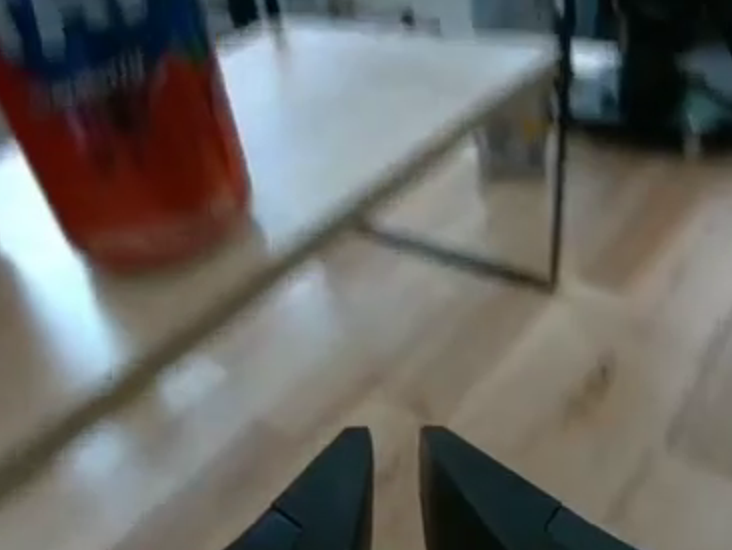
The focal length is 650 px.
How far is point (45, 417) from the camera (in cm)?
16.4
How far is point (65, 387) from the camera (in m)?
0.172
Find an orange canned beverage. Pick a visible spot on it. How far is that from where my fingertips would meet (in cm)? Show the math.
Where the fingertips would meet: pixel (400, 458), depth ≈ 11.0 cm
Orange canned beverage: pixel (93, 51), depth ≈ 16.8 cm
Forward = object depth − fingertip depth = 16.8 − 11.0 = 5.8 cm
Right of the fingertips ≈ -7.5 cm
Down from the fingertips ≈ -9.6 cm
Distance = √(forward² + right² + down²) = √(5.8² + (-7.5)² + (-9.6)²) = 13.5 cm
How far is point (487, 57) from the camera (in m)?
0.308
